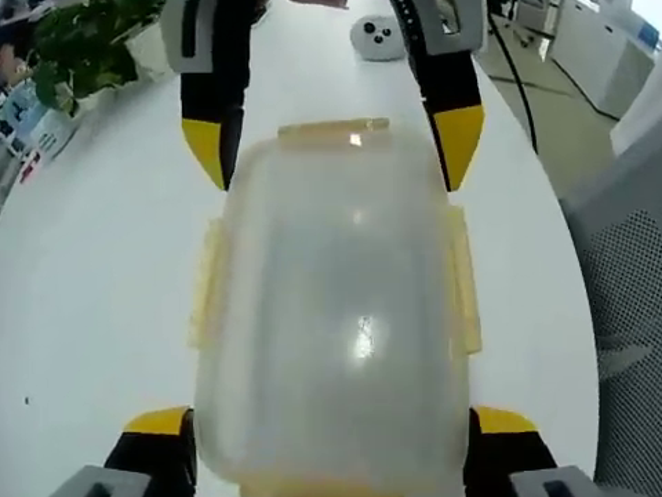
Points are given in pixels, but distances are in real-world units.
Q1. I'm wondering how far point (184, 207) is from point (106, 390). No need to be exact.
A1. 0.18 m

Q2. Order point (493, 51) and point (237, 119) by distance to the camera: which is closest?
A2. point (237, 119)

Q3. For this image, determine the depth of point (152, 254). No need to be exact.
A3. 0.22 m

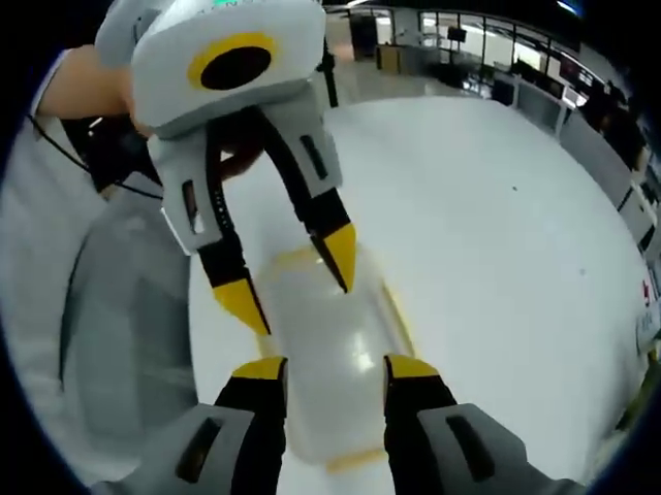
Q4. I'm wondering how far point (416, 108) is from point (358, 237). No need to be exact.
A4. 0.53 m

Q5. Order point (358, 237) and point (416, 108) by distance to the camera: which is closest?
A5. point (358, 237)

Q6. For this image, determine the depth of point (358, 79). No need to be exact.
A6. 3.12 m

